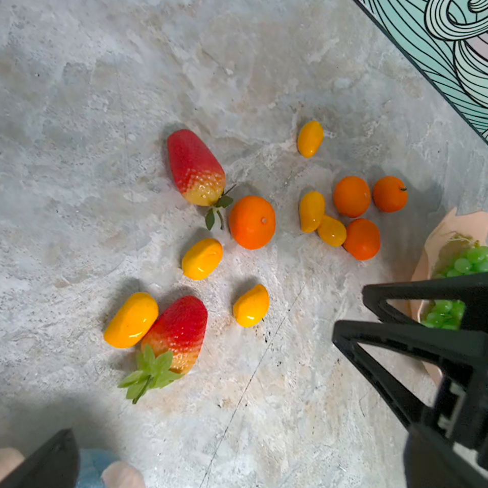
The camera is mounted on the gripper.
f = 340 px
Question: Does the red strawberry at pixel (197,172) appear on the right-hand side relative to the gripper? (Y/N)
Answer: N

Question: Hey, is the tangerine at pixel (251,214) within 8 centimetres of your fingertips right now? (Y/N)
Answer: N

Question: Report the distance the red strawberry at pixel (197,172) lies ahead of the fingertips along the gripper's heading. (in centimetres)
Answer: About 19.1 centimetres, forward only.

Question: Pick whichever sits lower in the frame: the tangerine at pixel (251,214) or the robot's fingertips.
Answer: The robot's fingertips are lower in the frame.

